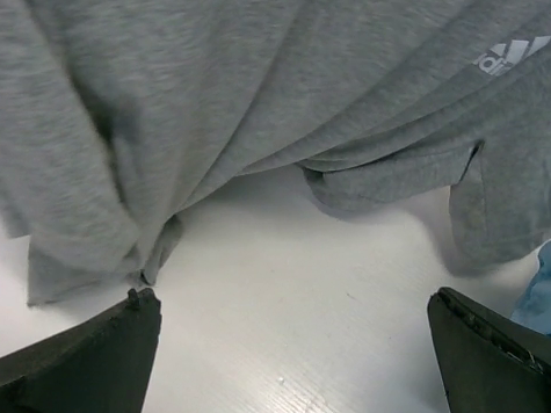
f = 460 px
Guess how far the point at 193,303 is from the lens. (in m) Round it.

Around 0.41 m.

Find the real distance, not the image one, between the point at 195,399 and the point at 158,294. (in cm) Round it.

Around 10 cm.

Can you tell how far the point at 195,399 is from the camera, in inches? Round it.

Around 15 in.

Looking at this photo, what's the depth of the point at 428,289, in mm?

Around 431 mm.

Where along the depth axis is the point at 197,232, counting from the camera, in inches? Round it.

Around 18 in.

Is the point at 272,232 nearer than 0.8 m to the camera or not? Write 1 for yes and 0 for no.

1

